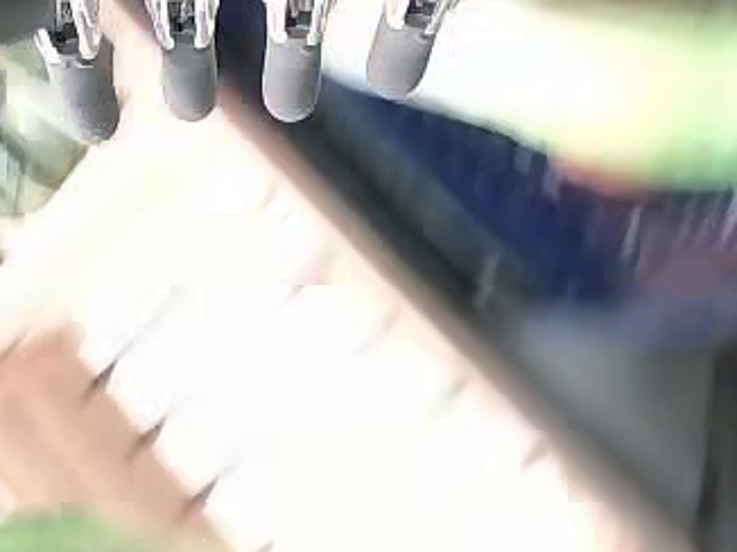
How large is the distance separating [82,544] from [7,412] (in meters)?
0.488

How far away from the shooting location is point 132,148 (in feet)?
1.537

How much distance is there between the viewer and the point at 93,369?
0.675 meters

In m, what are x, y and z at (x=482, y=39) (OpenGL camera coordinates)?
(0.065, 0.141, -0.451)

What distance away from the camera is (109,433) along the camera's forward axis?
67.2cm

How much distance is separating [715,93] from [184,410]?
48.5 cm

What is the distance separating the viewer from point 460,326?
0.469 metres

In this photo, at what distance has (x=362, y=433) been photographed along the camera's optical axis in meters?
0.620

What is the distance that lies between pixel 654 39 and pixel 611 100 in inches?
1.41

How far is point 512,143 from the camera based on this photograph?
58.1cm

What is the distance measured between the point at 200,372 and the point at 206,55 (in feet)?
1.728

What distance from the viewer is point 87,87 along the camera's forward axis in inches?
5.83

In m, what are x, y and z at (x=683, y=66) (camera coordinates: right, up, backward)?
(0.158, 0.108, -0.409)

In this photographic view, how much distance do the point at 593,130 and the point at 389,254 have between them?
0.136 meters

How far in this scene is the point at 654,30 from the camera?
41.5cm

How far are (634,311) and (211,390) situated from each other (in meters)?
0.362

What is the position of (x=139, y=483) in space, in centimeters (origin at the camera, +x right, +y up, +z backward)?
(-22.1, -20.0, -66.4)

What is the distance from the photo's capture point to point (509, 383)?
46.5cm
